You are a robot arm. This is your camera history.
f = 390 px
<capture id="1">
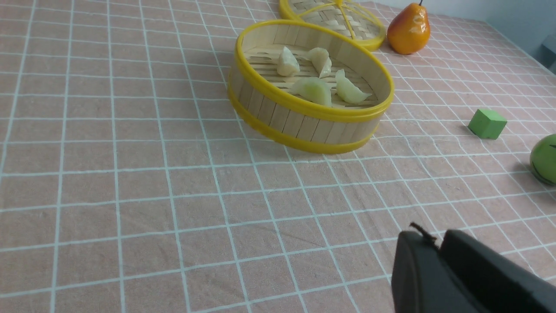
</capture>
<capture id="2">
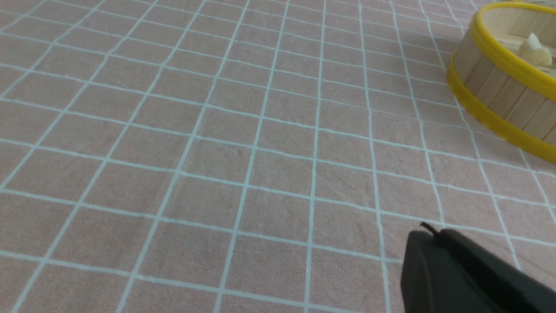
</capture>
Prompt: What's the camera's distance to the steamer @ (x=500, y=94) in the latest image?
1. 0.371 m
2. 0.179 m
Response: 1

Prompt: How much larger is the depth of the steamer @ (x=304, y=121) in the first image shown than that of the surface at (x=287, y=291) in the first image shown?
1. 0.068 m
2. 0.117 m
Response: 2

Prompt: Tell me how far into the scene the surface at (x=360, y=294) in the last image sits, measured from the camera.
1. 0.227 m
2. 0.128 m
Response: 1

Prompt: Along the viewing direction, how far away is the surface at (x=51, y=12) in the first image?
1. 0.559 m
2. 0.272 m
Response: 1

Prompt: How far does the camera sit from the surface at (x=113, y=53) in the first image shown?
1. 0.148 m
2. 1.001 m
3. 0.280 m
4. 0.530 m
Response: 4

